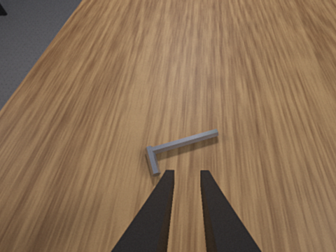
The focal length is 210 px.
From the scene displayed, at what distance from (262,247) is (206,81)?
0.655 ft

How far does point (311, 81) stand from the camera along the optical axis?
0.889 ft

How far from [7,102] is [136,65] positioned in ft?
0.550

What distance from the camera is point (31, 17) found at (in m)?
2.137

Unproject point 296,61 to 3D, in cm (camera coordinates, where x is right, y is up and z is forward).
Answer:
(19.2, 9.7, 29.6)

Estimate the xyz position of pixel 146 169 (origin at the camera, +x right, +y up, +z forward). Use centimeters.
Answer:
(-2.1, -4.4, 21.3)

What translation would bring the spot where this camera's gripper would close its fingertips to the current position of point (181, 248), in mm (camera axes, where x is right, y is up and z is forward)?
(-2, -66, 28)

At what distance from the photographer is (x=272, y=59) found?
0.302 meters

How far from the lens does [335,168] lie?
19.8 centimetres

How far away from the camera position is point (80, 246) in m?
0.178

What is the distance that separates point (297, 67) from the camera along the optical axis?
0.288 metres

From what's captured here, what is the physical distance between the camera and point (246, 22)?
0.364 m

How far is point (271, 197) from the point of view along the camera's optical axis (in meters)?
0.187

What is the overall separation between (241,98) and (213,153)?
0.089 metres

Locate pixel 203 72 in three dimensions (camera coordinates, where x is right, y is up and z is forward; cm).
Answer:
(5.1, 7.5, 29.2)

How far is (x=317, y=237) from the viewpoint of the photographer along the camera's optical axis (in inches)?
6.53

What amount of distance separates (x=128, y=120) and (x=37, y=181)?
0.351 feet

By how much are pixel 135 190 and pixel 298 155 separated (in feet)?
0.559

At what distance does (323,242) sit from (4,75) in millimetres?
2036
